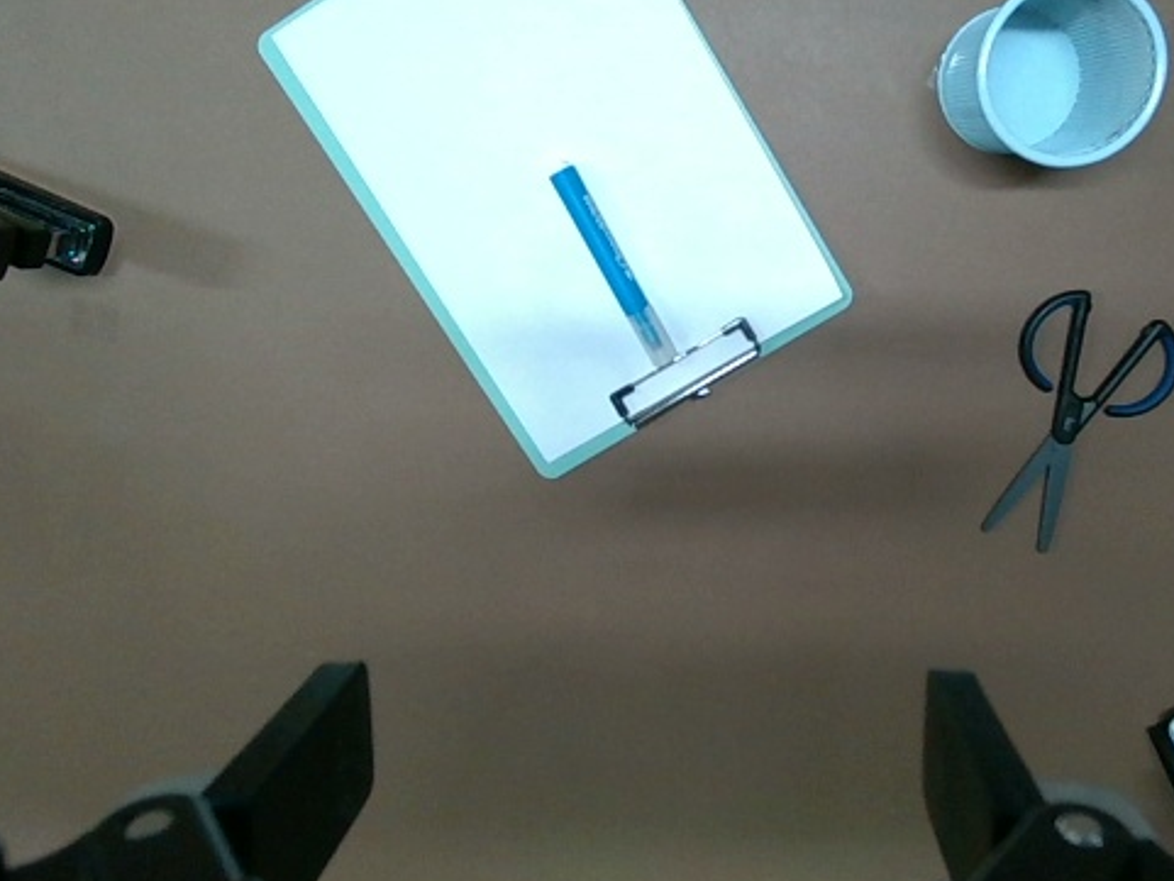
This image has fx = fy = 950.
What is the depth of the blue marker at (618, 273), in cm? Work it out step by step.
Real span ~ 12.7 cm
Edges: (561, 171), (667, 361)
Apparent span = sqrt((667 - 561)**2 + (361 - 171)**2) = 218 px
Distance from the camera = focal length * real span / apparent span = 950 * 12.7 / 218 = 55.3 cm
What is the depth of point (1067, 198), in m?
0.549
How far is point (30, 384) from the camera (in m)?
0.582
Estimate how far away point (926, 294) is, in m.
0.561
